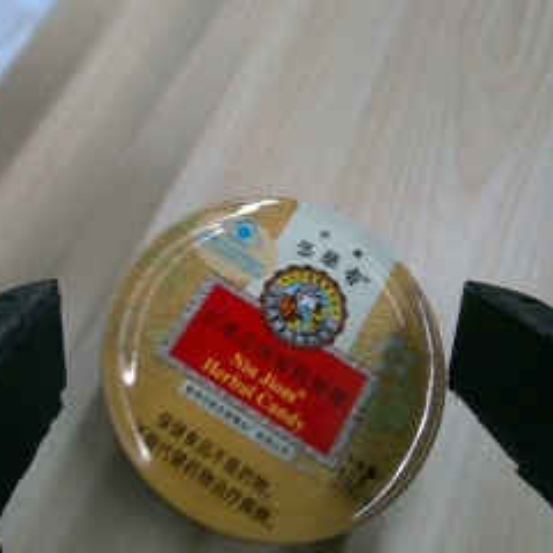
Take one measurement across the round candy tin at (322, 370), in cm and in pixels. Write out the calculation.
True span ≈ 6.8 cm
Opposite edges: (104, 370), (443, 370)
Apparent span = 443 - 104 = 339 px
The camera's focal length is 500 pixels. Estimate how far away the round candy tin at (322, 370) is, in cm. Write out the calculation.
Depth = focal length * true span / apparent span = 500 * 6.8 / 339 = 10.0 cm
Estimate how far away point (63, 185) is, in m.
0.14
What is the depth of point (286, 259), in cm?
10.8
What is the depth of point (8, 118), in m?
0.14
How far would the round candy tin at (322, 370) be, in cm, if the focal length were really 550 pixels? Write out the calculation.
Depth = focal length * true span / apparent span = 550 * 6.8 / 339 = 11.0 cm
